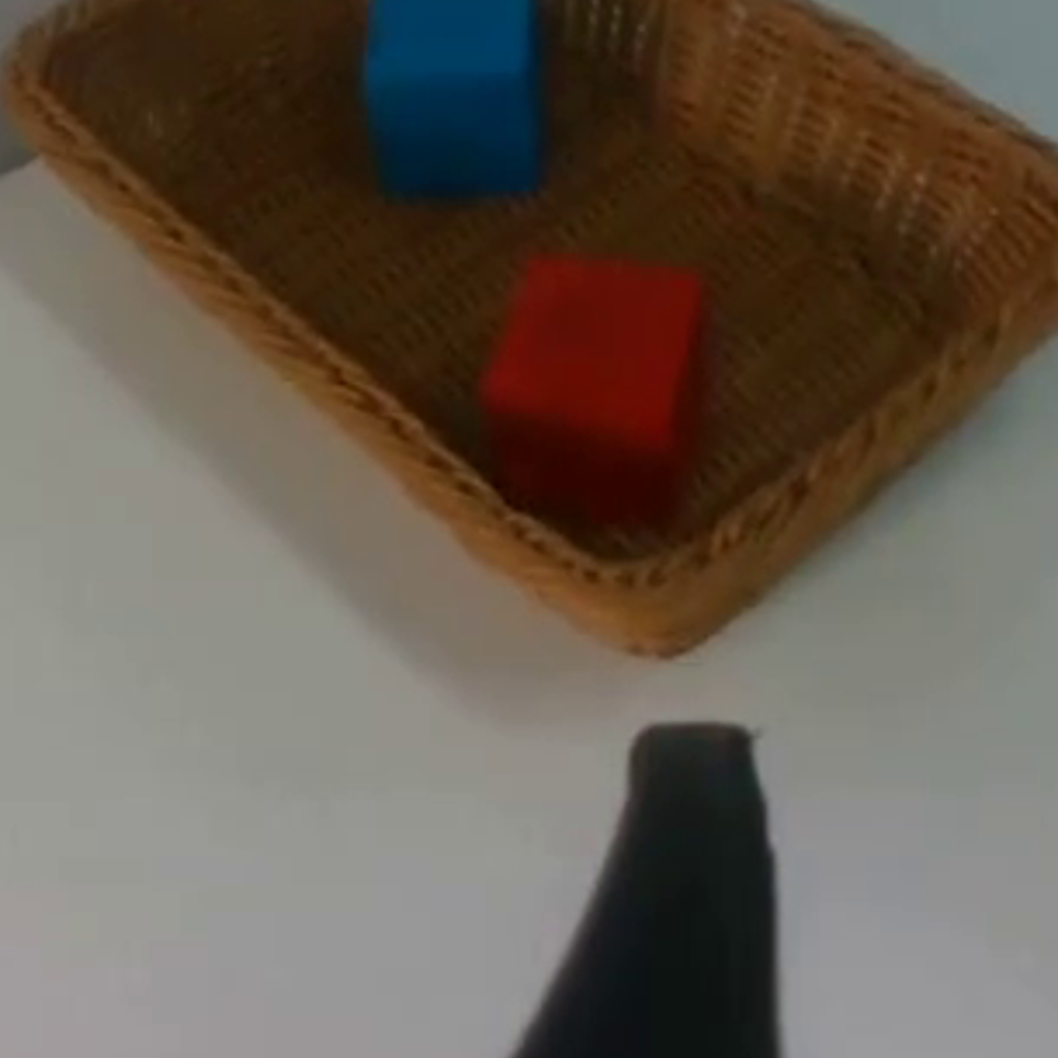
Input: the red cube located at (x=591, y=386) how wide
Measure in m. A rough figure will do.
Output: 0.05
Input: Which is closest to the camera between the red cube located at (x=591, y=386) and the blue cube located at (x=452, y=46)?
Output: red cube
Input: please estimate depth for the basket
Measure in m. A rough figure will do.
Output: 0.61
